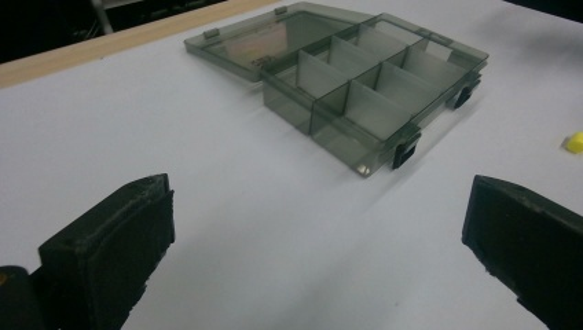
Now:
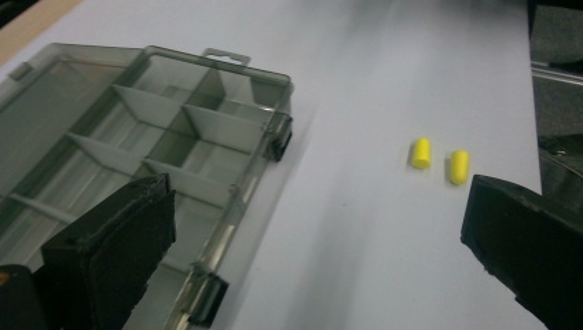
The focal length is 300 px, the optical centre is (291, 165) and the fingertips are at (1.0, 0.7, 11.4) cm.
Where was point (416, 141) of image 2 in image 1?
[574, 133]
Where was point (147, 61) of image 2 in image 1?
[375, 23]
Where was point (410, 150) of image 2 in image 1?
[565, 139]
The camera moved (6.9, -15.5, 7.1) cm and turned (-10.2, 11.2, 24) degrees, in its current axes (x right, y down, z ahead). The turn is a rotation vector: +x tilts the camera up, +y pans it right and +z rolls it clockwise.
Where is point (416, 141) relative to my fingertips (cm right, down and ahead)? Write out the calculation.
In image 1: (574, 133)
Lens distortion: small
With the camera's turn undone = (574, 133) rotated by (10.2, -11.2, -24) degrees = (451, -7)
Disparity in y = -7 - 141 = -148 px
Pixels from centre = -7 - 165 = -172 px
Depth = (focal length · move down - pixels from centre · move ahead) / disparity = (300 · (-15.5) - (-172) · 7.1) / (-148) = (-4650 - (-1221.2)) / (-148) = -3428.8 / (-148) = 23.2 cm
Right of the camera = (x - centre x) · depth / focal length = (416 - 291) · 23.2 / 300 = 9.7 cm
Down from the camera = (y - centre y) · depth / focal length = (141 - 165) · 23.2 / 300 = -1.9 cm
From the fingertips = (right, down, depth) - fingertips = (9.7, -1.9, 23.2) - (1.0, 0.7, 11.4) = (8.7, -2.6, 11.8) cm
Between the fingers? no
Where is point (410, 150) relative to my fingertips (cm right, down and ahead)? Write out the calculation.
In image 1: (565, 139)
Lens distortion: small
With the camera's turn undone = (565, 139) rotated by (10.2, -11.2, -24) degrees = (446, 2)
Disparity in y = 2 - 150 = -148 px
Pixels from centre = 2 - 165 = -163 px
Depth = (focal length · move down - pixels from centre · move ahead) / disparity = (300 · (-15.5) - (-163) · 7.1) / (-148) = (-4650 - (-1157.3)) / (-148) = -3492.7 / (-148) = 23.6 cm
Right of the camera = (x - centre x) · depth / focal length = (410 - 291) · 23.6 / 300 = 9.4 cm
Down from the camera = (y - centre y) · depth / focal length = (150 - 165) · 23.6 / 300 = -1.2 cm
From the fingertips = (right, down, depth) - fingertips = (9.4, -1.2, 23.6) - (1.0, 0.7, 11.4) = (8.4, -1.9, 12.2) cm
Between the fingers? no
